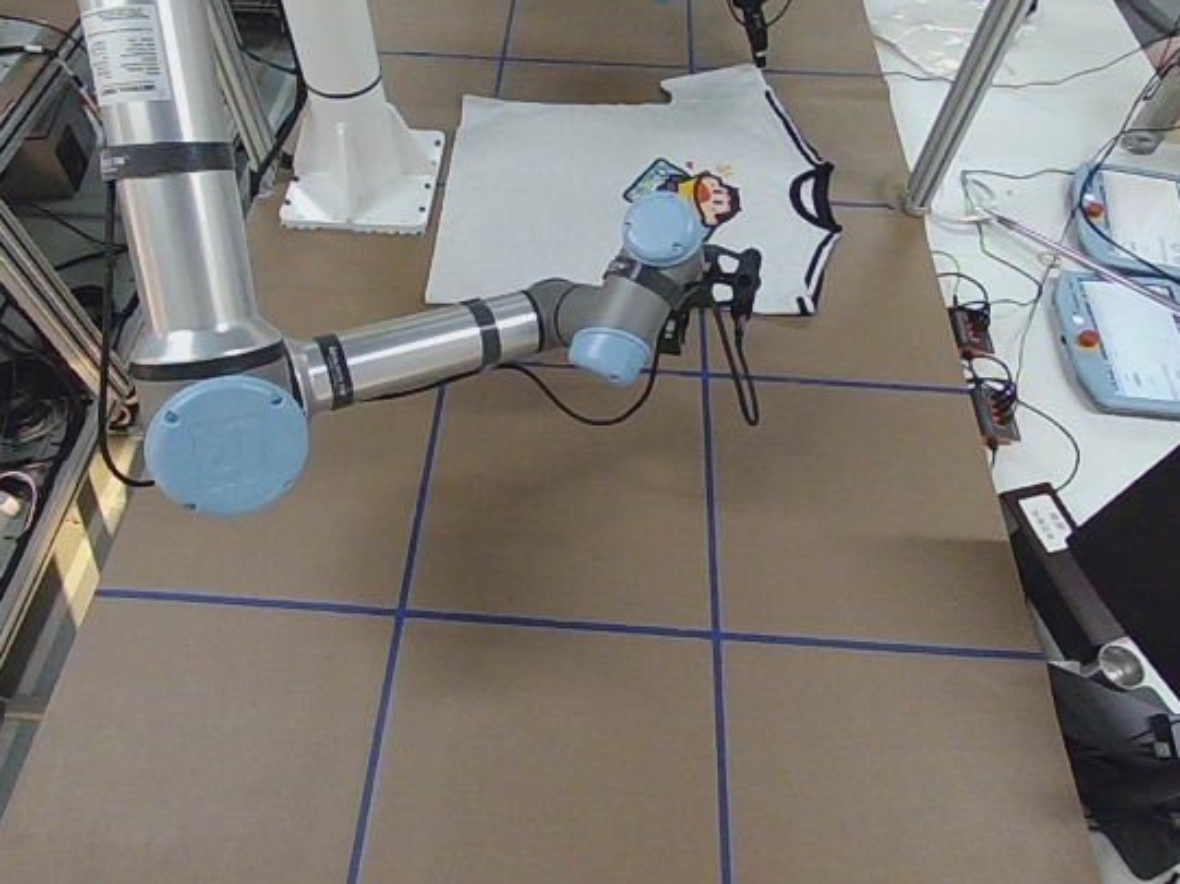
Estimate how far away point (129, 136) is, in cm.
57.0
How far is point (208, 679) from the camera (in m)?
0.974
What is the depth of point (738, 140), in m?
1.551
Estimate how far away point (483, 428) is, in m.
1.181
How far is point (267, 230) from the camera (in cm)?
141.0
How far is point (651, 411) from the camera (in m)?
1.198
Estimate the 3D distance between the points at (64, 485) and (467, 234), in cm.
125.5
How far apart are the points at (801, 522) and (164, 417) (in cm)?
81.5
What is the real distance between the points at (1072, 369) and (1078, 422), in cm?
10.0
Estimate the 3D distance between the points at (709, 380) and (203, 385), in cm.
80.9
